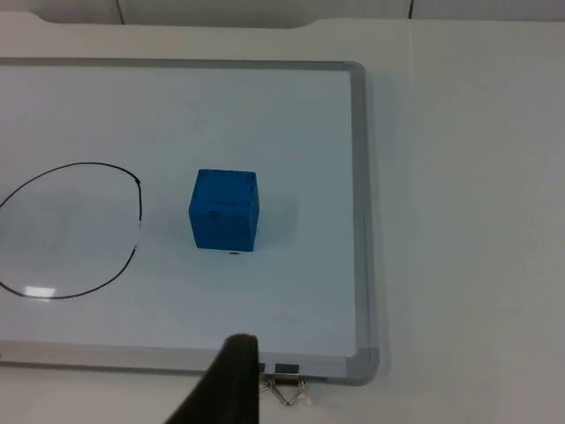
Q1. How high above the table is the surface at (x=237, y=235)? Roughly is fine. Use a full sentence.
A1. Relative to the table, the height of the surface at (x=237, y=235) is 1 inch.

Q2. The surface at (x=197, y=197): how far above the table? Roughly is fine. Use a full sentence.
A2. The surface at (x=197, y=197) is 2 inches above the table.

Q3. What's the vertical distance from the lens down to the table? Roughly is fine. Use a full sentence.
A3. The lens's height over the table is 15 inches.

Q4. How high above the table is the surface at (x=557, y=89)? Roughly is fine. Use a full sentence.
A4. Measured up from the table, the surface at (x=557, y=89) is at 0 inches.

